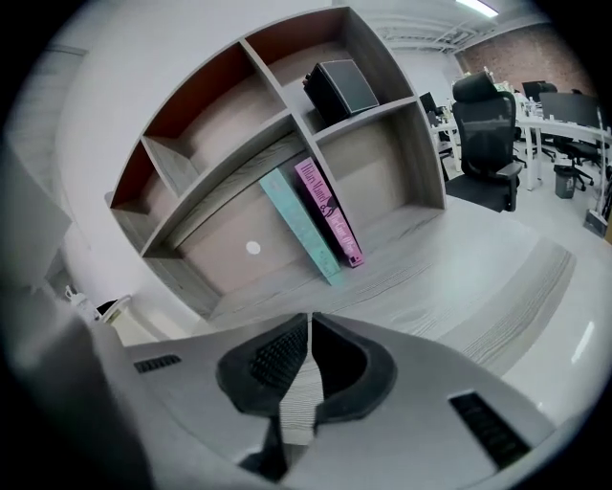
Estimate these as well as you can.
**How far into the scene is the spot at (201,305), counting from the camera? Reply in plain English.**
18.1 inches from the camera.

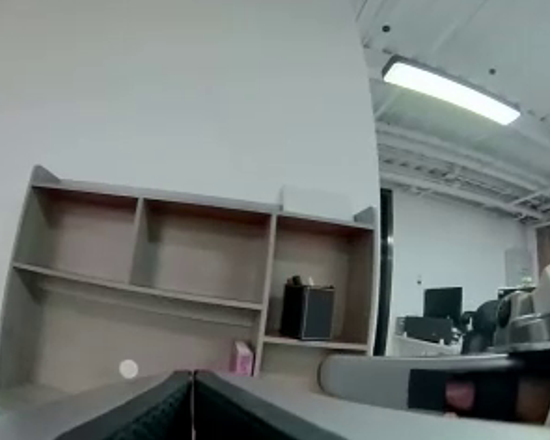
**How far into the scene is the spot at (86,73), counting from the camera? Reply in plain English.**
30.1 inches from the camera.

